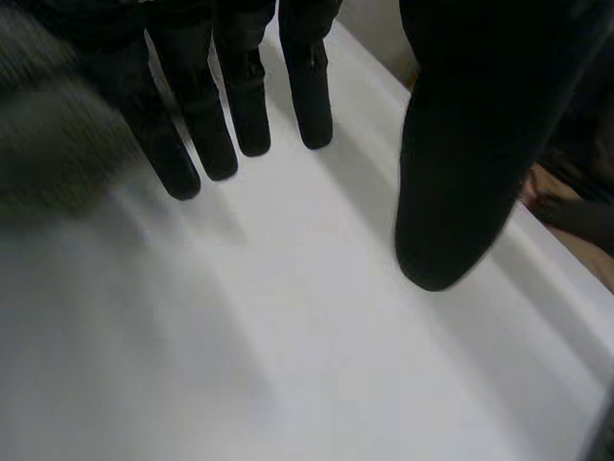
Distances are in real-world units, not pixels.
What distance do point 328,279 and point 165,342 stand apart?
0.167 meters

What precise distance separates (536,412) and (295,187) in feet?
1.190

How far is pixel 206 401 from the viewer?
319 millimetres

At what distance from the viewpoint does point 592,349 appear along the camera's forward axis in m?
0.464

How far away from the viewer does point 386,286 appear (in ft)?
1.349

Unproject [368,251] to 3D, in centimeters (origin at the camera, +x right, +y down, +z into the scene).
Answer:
(6.8, 1.9, 42.2)

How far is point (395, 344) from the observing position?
39.0 cm

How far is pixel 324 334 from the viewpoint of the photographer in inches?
14.60

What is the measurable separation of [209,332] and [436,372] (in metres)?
0.235

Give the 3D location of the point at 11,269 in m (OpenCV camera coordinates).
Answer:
(-0.249, 0.030, 0.314)

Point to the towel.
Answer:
[49, 134]

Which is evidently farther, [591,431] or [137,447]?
[591,431]

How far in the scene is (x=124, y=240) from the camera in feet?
1.148

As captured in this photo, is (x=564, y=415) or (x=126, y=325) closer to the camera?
(x=126, y=325)

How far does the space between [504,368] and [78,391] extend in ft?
1.379

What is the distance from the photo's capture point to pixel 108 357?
0.312 metres

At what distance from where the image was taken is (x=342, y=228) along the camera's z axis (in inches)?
16.67
